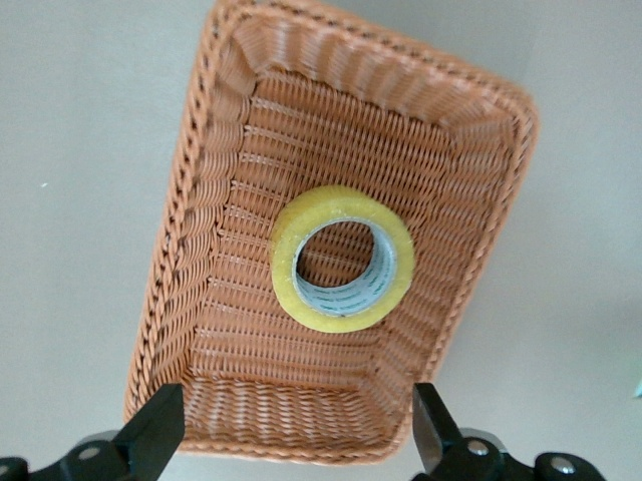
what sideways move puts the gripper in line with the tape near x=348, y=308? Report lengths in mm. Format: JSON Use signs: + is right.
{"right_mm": 30}

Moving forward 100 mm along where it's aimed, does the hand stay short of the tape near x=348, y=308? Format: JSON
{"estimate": true}

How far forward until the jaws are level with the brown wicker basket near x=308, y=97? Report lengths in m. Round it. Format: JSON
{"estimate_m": 0.15}

